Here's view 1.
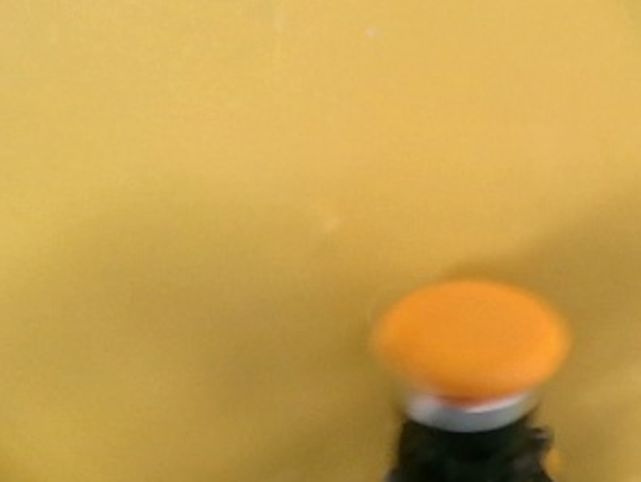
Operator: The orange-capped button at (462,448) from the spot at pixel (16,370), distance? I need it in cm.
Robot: 10.7 cm
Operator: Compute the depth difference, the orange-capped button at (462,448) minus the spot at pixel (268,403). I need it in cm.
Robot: -4.8 cm
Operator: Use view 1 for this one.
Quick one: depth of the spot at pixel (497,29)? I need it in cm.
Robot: 17.3 cm
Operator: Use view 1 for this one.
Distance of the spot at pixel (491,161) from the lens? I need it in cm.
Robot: 18.2 cm
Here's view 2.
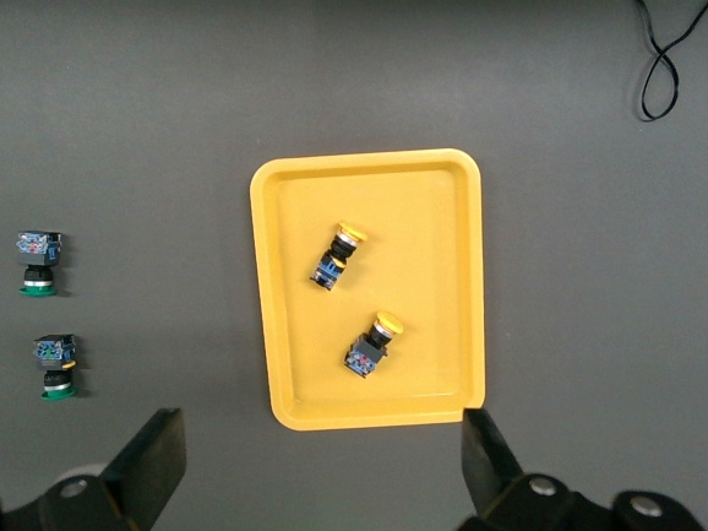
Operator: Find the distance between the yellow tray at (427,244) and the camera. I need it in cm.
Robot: 58.4 cm
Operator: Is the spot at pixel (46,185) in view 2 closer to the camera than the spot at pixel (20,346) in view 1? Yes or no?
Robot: no
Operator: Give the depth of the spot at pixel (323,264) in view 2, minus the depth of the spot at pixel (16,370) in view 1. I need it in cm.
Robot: 34.1 cm
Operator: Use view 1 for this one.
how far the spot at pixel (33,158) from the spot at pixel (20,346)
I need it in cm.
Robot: 4.4 cm
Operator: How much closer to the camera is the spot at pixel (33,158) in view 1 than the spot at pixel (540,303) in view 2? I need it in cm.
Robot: 41.0 cm
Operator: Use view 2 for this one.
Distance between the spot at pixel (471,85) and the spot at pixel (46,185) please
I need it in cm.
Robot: 52.5 cm
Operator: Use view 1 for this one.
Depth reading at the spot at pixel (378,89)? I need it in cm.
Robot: 17.9 cm
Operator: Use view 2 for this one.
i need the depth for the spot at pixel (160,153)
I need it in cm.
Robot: 56.2 cm
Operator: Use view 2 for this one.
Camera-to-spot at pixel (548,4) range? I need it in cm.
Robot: 53.7 cm
